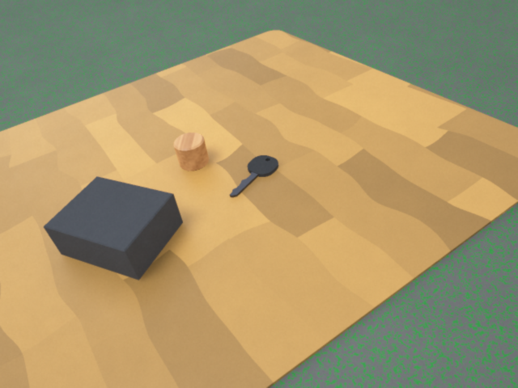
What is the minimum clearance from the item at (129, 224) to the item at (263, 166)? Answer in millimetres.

41

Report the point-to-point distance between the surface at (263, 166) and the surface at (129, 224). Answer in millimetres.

120

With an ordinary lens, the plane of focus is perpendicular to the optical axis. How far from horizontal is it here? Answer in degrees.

49

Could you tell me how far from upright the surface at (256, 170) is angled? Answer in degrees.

88

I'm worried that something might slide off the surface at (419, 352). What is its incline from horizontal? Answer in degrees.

0

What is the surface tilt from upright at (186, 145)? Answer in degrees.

88

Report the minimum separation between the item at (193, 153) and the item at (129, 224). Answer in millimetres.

54

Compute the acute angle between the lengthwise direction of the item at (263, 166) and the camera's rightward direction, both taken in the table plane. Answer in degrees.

54

